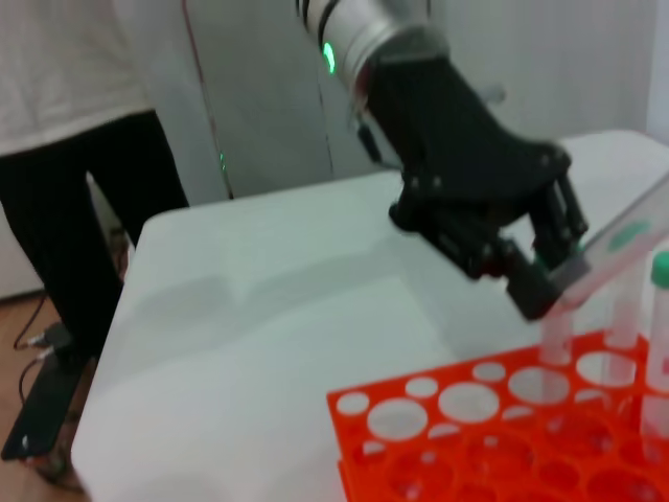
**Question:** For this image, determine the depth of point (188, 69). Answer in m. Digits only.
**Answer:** 1.792

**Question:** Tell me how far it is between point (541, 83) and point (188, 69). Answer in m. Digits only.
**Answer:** 1.100

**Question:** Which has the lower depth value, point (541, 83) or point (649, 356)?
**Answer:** point (649, 356)

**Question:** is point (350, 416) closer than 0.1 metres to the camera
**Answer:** no

